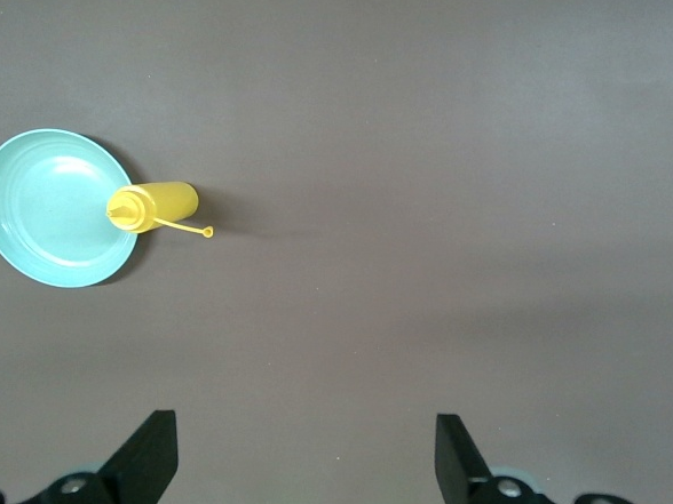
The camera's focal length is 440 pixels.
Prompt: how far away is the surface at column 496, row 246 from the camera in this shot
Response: 58.4 cm

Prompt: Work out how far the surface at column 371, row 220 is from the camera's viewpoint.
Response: 57.8 cm

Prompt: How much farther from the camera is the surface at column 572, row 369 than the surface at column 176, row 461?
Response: 46.5 cm

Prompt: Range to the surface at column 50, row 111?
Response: 55.6 cm

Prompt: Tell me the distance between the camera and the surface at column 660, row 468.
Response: 64.7 cm

